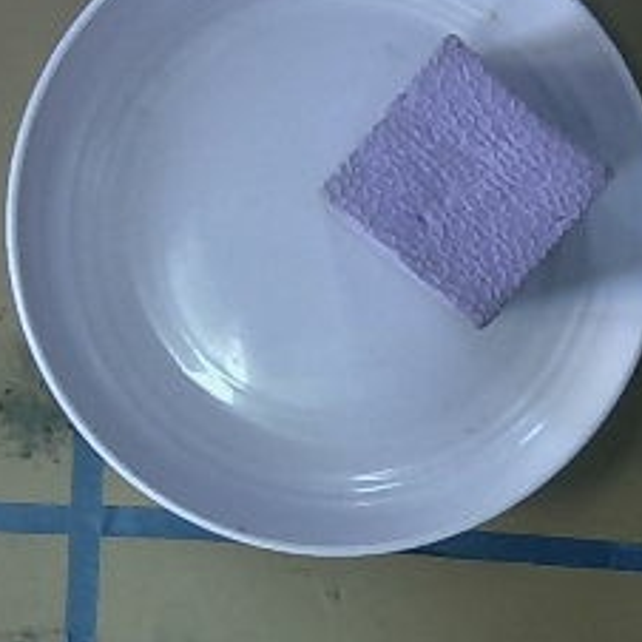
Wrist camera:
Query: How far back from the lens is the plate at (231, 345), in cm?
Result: 42.2
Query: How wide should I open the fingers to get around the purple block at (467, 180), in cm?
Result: 5.8
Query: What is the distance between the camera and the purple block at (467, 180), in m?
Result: 0.361
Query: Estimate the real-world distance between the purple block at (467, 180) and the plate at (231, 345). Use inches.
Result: 4.2
